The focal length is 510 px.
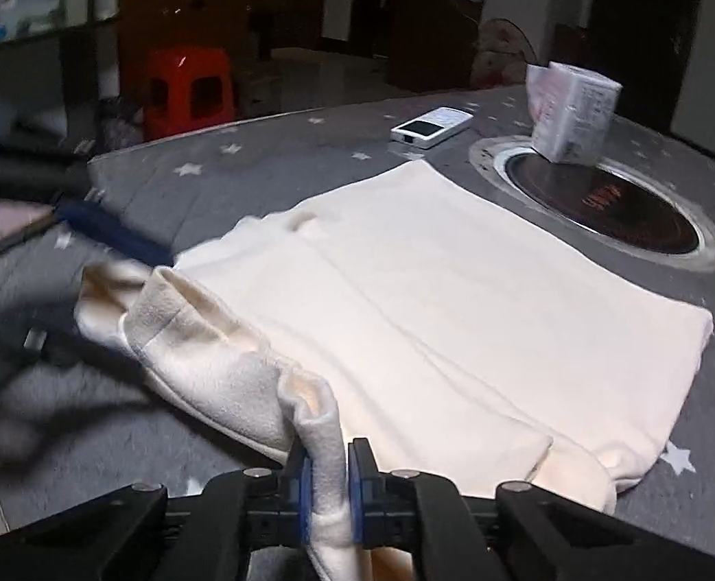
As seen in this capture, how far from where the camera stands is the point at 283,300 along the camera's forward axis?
250mm

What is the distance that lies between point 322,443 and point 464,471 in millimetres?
89

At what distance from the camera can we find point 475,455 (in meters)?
0.188

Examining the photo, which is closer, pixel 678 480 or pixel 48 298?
pixel 678 480

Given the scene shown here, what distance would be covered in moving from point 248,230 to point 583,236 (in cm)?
28.8

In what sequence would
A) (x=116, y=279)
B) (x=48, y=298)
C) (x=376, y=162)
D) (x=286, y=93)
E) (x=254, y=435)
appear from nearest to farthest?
(x=254, y=435), (x=116, y=279), (x=48, y=298), (x=376, y=162), (x=286, y=93)

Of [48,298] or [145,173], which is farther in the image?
[145,173]

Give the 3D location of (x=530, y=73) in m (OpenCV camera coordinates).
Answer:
(0.225, -0.283, 0.590)

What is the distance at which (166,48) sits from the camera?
1.921 meters

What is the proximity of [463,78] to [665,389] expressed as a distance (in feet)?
13.849

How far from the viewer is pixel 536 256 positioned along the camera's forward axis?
0.351 metres

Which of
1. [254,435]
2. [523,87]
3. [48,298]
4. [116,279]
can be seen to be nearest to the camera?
[254,435]

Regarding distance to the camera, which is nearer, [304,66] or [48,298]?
[48,298]

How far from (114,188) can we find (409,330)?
281mm

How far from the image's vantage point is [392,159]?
49.6cm

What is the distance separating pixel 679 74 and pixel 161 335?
5097 mm

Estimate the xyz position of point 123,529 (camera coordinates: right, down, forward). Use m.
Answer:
(-0.036, 0.037, 0.066)

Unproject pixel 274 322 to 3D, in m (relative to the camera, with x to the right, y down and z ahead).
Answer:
(-0.039, 0.015, 0.238)

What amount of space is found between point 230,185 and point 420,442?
0.942ft

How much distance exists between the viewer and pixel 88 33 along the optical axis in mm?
1517

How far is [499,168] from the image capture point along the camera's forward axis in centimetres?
52.7

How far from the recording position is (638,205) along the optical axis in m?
0.527

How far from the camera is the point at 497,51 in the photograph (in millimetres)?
3910
